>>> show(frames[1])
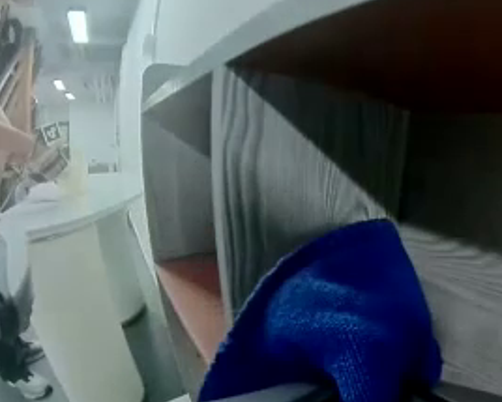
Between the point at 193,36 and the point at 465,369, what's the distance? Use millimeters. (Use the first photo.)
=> About 834 mm.
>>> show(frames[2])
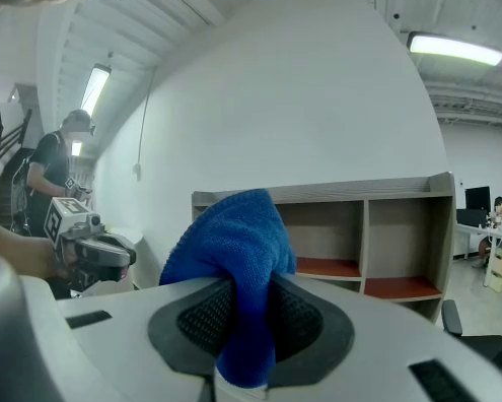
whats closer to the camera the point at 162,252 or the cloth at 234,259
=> The cloth at 234,259.
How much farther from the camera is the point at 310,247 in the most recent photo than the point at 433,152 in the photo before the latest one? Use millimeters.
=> 356 mm.
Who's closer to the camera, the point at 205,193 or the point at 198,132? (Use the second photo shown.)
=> The point at 205,193.
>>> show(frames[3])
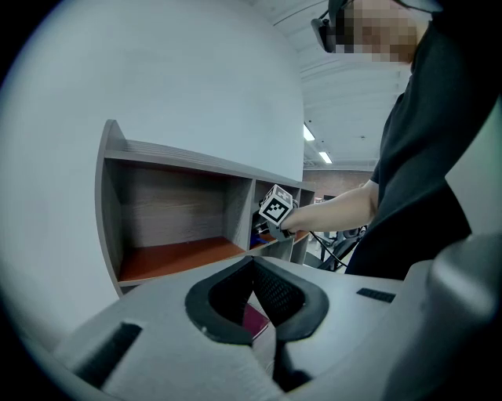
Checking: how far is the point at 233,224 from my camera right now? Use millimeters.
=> About 361 mm.
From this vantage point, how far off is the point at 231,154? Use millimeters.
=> About 403 mm.
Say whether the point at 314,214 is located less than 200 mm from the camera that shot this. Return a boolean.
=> False
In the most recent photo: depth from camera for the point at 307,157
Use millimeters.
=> About 3951 mm.
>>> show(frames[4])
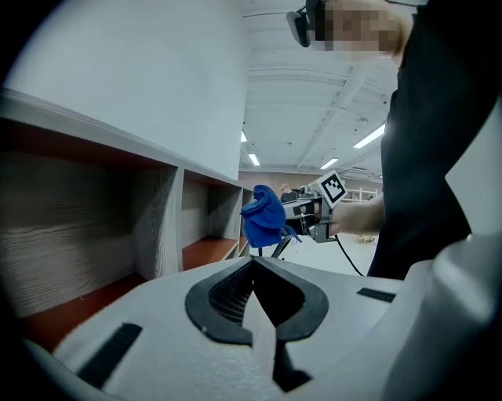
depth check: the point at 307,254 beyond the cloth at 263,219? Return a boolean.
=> True
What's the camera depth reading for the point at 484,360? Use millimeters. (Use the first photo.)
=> About 125 mm.
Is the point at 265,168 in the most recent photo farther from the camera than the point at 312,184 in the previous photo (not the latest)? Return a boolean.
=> True
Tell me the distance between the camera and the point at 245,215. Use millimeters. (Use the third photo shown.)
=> About 324 mm.
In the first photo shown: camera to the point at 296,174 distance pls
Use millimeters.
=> About 146 mm.
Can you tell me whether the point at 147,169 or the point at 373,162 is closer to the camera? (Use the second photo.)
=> The point at 373,162.
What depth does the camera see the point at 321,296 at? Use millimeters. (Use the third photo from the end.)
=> About 62 mm.
